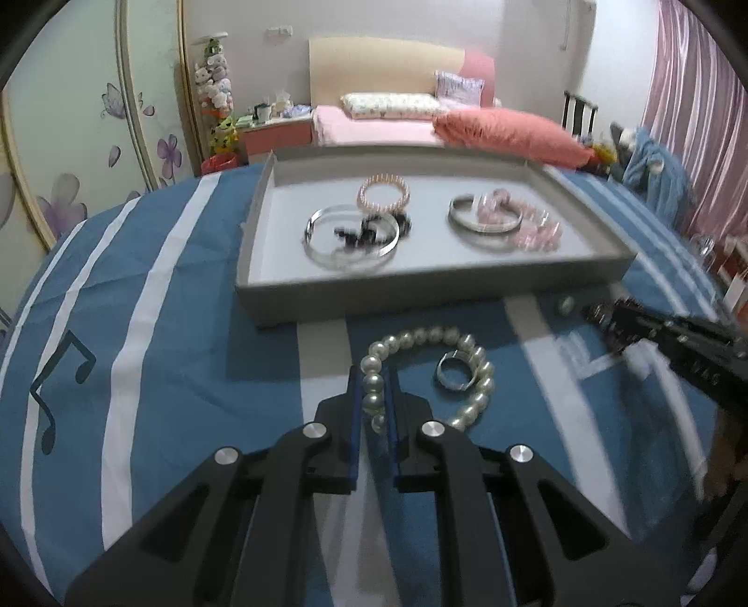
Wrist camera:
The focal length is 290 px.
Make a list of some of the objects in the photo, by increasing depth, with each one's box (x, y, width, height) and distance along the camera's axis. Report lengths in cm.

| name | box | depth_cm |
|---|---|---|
| pearl bracelet | [360, 326, 135, 108] | 11.5 |
| white tray | [237, 146, 398, 180] | 13.4 |
| black hair clip | [334, 216, 58, 32] | 20.5 |
| silver bangle | [303, 205, 97, 57] | 23.6 |
| silver ring | [448, 194, 75, 40] | 24.6 |
| pearl bracelet | [357, 174, 53, 40] | 27.2 |
| coral pillow | [433, 108, 161, 61] | 98.2 |
| white patterned pillow | [341, 93, 104, 27] | 143.7 |
| pink nightstand | [237, 114, 76, 49] | 151.6 |
| black chair | [562, 91, 37, 45] | 160.4 |
| white patterned pillow | [435, 71, 50, 35] | 165.1 |

